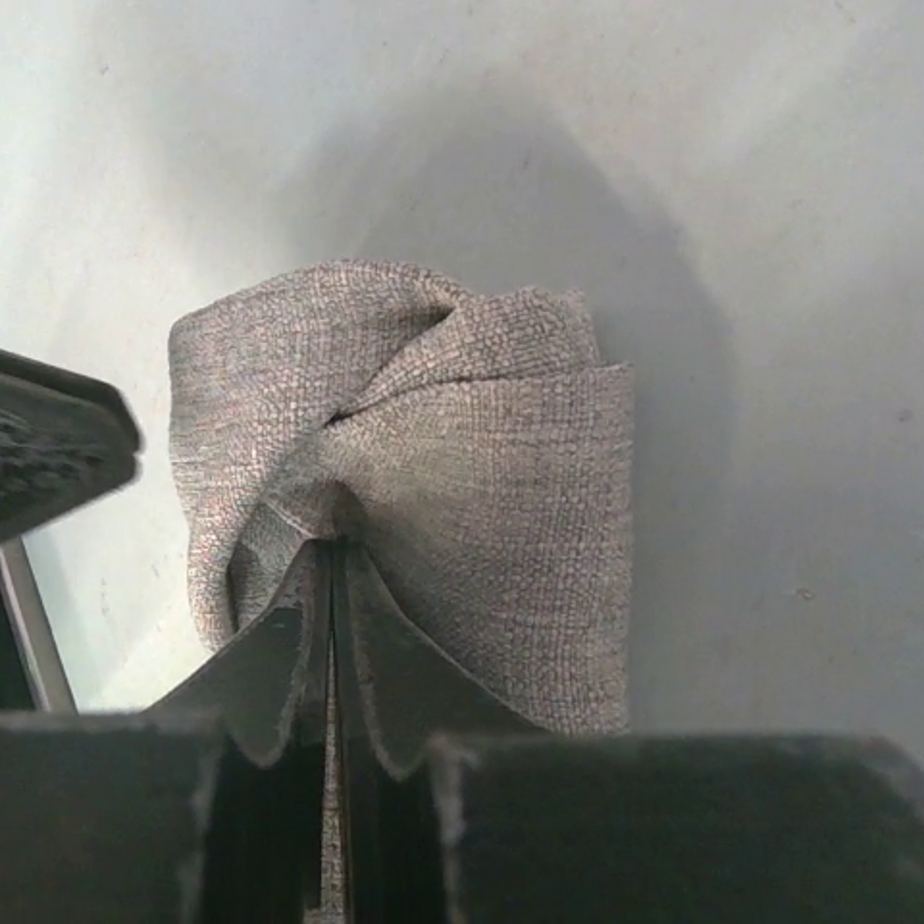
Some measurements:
> What is the current distance between the fingertips and the cloth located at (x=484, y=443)? I need it in centimetres. Leave out the unit.
5.0
